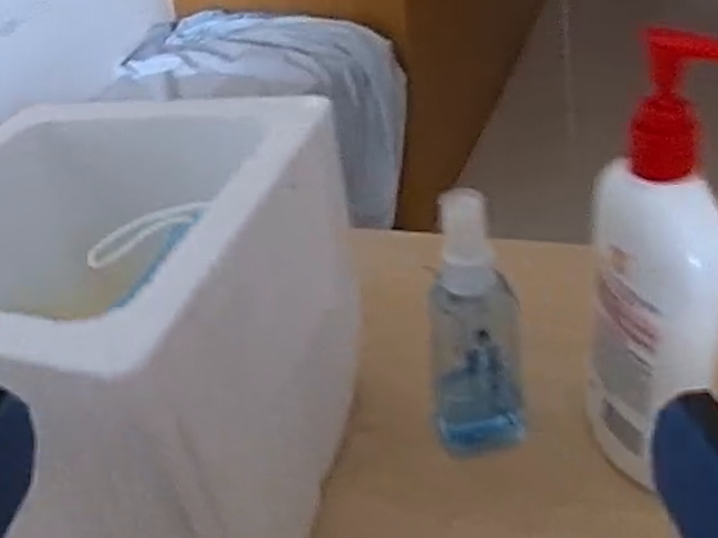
In this image, would the white pump bottle at pixel (655, 295) be right or left of the small blue spray bottle at pixel (474, 348)? -> Right.
Is the small blue spray bottle at pixel (474, 348) too wide to grasp if the fingers open to 8 centimetres? Answer yes or no. -> No.
